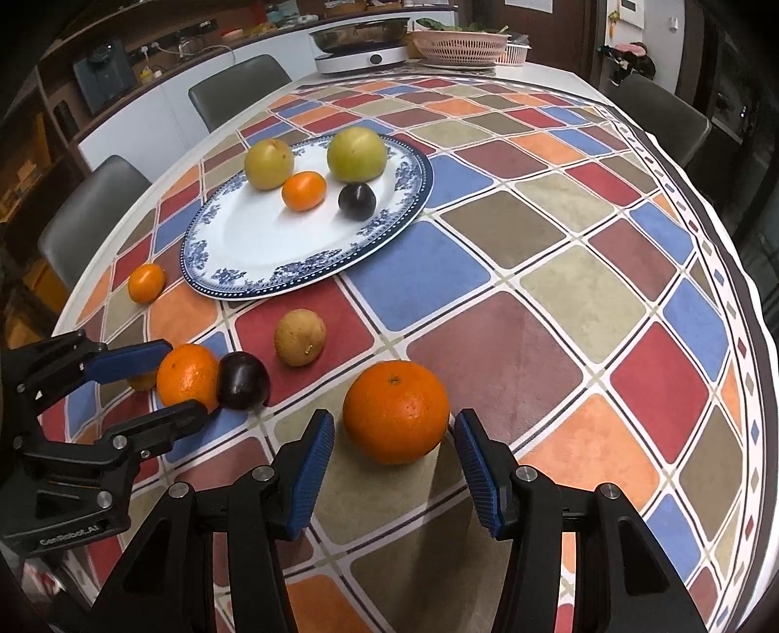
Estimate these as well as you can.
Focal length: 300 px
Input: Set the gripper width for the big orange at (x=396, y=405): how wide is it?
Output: Roughly 38 millimetres
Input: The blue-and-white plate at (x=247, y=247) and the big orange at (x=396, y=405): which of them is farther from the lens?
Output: The blue-and-white plate
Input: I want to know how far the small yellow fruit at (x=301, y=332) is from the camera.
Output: Roughly 134 millimetres
